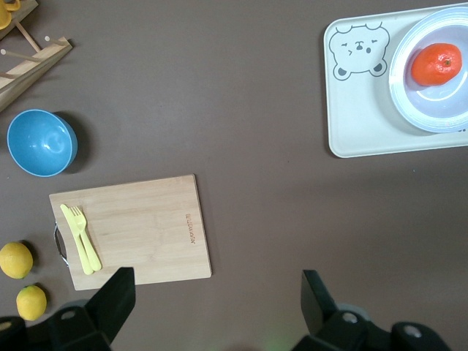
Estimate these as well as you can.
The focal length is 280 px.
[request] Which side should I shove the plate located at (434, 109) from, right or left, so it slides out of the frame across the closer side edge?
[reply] Left
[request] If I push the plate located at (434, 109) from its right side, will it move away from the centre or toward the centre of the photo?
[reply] Toward the centre
